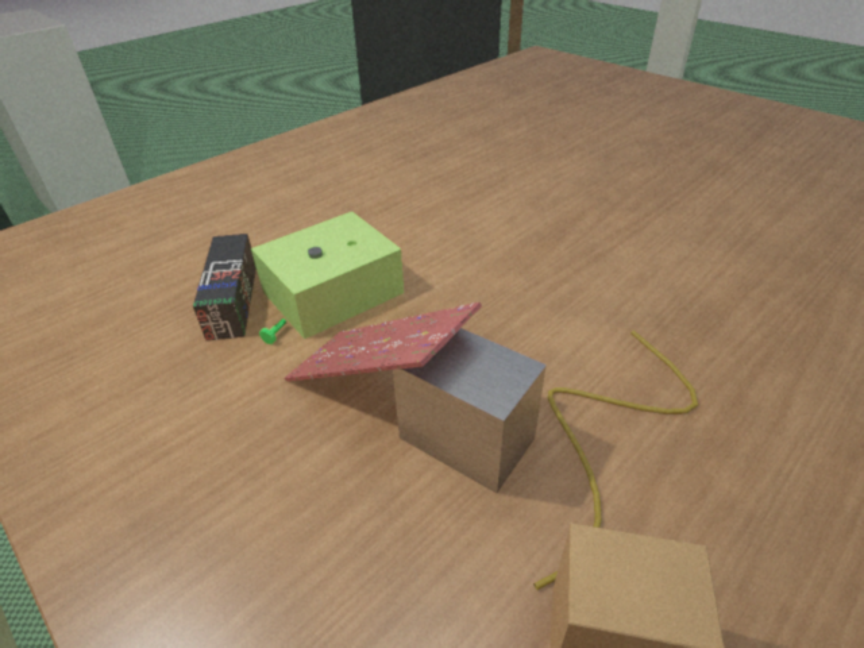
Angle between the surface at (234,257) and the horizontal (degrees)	1
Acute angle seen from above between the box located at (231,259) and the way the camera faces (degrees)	7
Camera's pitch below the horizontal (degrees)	41
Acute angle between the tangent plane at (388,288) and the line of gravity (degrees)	0
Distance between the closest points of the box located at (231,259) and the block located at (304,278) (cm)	1.3
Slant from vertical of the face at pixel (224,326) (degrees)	0
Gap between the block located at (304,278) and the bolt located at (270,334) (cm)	0.5
